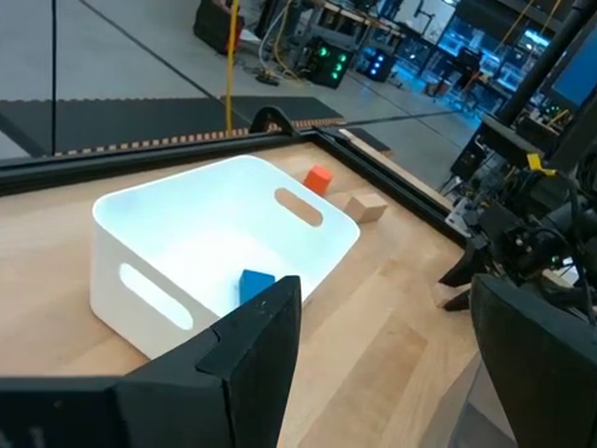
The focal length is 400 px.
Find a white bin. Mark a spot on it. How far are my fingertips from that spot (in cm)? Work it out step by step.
Where the fingertips would meet: pixel (382, 298), depth ≈ 11.0 cm
White bin: pixel (224, 249), depth ≈ 38.7 cm
Ahead = object depth - fingertip depth = 38.7 - 11.0 = 27.7 cm
Right of the fingertips ≈ -12.6 cm
Down from the fingertips ≈ 0.2 cm
Distance = √(ahead² + right² + down²) = √(27.7² + (-12.6)² + 0.2²) = 30.4 cm
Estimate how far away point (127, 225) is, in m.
0.286
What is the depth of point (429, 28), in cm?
463.2
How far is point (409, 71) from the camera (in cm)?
487.1
